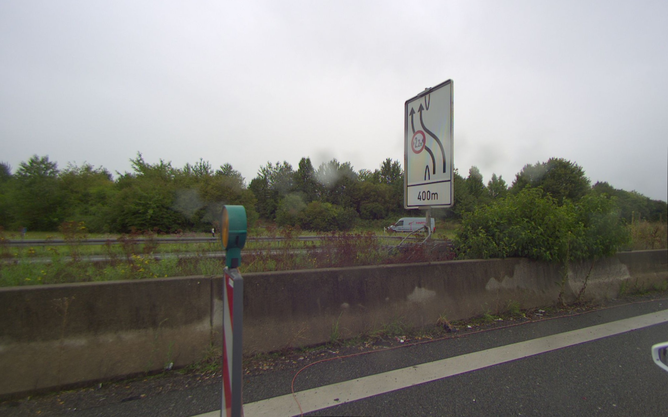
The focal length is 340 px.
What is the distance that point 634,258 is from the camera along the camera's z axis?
7.29m

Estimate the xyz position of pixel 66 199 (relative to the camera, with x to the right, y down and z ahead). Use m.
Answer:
(-26.55, -1.10, 33.74)

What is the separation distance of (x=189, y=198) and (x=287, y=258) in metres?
31.2

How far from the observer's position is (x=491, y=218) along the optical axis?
19.3ft

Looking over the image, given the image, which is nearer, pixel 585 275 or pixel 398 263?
pixel 398 263

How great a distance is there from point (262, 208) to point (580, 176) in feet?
184

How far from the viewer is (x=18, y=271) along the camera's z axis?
3540mm

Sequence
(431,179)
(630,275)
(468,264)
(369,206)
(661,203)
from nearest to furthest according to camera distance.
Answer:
(468,264), (431,179), (630,275), (369,206), (661,203)

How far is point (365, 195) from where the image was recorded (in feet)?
220

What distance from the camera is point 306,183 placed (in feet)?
212

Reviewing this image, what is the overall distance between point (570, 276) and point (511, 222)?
162 cm

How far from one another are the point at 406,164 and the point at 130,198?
29679 millimetres

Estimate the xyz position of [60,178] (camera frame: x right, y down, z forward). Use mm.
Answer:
(-28251, -3215, 35103)

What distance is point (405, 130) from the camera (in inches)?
257

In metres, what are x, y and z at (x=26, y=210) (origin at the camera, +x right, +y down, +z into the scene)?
(-31.92, -0.10, 35.27)

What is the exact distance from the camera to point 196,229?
31.1m

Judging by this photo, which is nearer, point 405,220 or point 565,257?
point 565,257

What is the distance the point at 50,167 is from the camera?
113 ft

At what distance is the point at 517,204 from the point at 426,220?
4328 centimetres

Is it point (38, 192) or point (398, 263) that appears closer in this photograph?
point (398, 263)

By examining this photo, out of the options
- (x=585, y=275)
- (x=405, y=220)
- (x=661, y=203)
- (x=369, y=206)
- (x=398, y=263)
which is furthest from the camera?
(x=661, y=203)

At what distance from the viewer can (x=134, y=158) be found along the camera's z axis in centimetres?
3329

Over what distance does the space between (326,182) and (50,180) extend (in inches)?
1487
